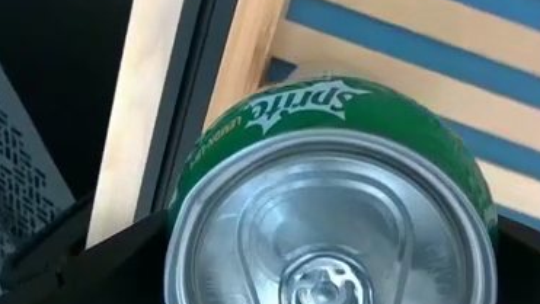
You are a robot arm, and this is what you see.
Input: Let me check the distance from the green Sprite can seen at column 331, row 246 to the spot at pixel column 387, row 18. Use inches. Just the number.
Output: 4.6
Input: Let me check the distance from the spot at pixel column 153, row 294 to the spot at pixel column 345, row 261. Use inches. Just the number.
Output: 1.5
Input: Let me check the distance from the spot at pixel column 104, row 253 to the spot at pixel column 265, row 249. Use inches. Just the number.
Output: 1.1
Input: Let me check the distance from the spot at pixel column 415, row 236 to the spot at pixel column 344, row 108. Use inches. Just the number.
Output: 1.0
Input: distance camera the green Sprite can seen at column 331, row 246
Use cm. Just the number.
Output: 7.8
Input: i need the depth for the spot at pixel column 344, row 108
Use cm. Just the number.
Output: 7.9
